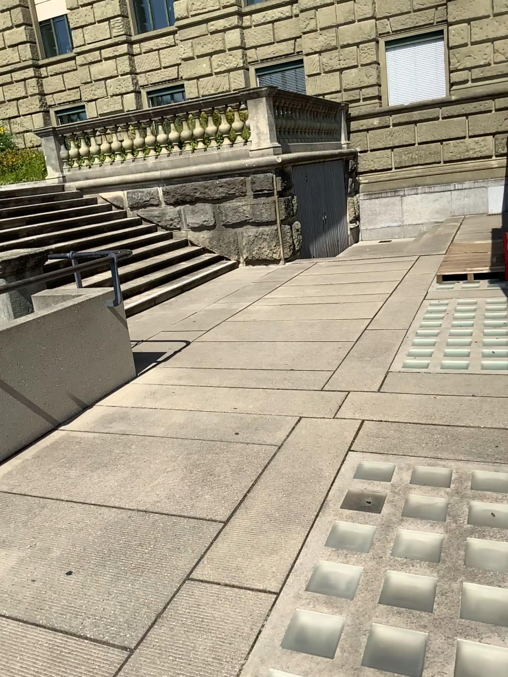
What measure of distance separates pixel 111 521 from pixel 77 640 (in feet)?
2.37

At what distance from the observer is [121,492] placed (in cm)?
292

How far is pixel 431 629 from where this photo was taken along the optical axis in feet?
6.03

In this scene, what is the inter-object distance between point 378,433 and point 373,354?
137cm

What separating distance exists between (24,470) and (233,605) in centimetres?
181

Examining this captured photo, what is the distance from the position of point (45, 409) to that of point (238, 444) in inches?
55.4

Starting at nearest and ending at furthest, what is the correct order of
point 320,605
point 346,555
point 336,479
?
1. point 320,605
2. point 346,555
3. point 336,479

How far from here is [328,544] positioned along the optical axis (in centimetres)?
230

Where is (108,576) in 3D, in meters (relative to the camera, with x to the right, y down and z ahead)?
(-0.59, 1.00, 2.29)

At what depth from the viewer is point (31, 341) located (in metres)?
3.69

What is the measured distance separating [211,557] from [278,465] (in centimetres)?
76

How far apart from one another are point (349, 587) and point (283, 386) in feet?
6.95

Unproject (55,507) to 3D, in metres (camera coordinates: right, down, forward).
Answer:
(-1.00, 0.90, 2.85)

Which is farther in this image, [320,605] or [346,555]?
[346,555]

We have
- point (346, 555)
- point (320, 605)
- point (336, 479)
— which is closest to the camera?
point (320, 605)

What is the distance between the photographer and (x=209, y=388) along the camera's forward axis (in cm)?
421

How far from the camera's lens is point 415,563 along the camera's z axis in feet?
7.04

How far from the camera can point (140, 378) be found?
15.1 ft

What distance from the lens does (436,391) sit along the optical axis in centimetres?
368

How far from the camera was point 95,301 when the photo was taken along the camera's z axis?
4.38 meters

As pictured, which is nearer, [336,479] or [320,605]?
[320,605]

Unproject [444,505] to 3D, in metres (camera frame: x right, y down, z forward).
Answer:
(0.83, 0.76, 2.44)
